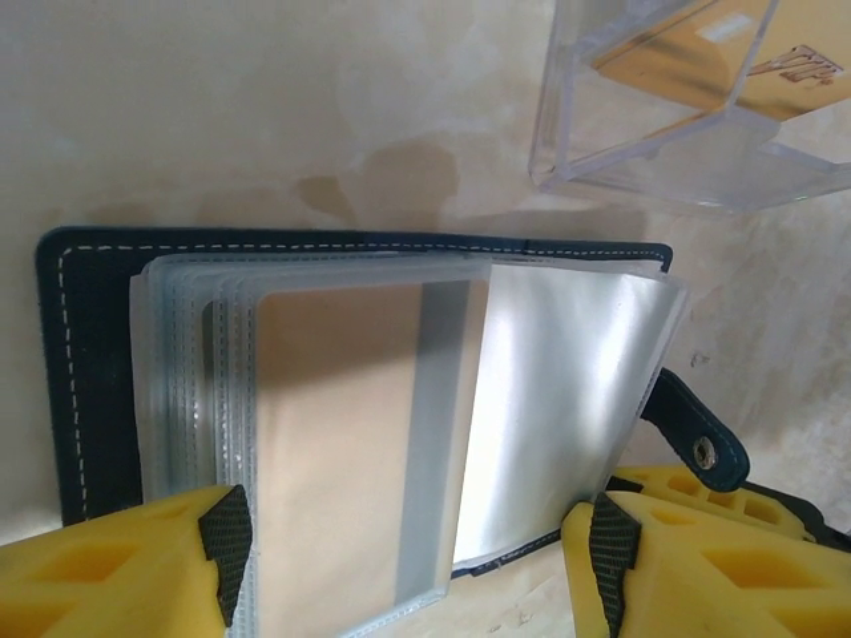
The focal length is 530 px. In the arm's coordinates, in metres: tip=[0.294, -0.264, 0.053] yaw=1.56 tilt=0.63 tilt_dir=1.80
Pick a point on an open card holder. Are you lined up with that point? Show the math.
Open card holder: at (88, 358)
Going straight down, the gripper lands at: (359, 456)
Offset right in the picture: about -0.044 m
Offset up in the picture: about 0.029 m
Picture right, in the arm's axes = (cos(yaw), sin(yaw)) = (cos(1.56), sin(1.56)) = (0.011, 1.000)
Picture up, in the arm's axes = (-sin(yaw), cos(yaw)) = (-1.000, 0.011)
Move = offset right * picture right + offset up * picture up = -0.044 * (0.011, 1.000) + 0.029 * (-1.000, 0.011) = (-0.029, -0.044) m
Target = tip + move = (0.294, -0.264) + (-0.029, -0.044) = (0.265, -0.308) m
Length of the move = sqrt((-0.029)^2 + (-0.044)^2) = 0.053 m
Lined up (within 0.02 m)? 0.053 >= 0.02, so no
